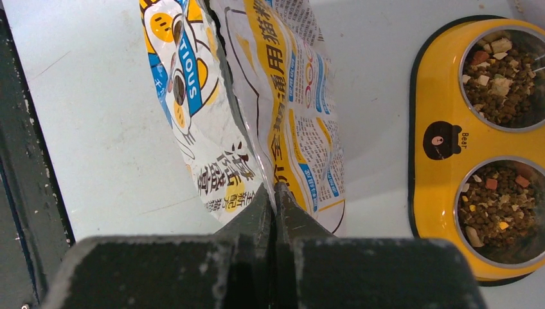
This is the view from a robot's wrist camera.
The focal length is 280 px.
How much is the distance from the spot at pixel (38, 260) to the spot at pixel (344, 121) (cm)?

47.1 cm.

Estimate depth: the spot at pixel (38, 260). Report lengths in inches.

15.0 in.

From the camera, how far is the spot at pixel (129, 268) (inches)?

1.3 in.

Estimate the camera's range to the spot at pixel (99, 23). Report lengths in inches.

15.8 in.

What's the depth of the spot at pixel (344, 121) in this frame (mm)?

395 mm.

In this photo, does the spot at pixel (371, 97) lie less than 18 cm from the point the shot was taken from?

No.

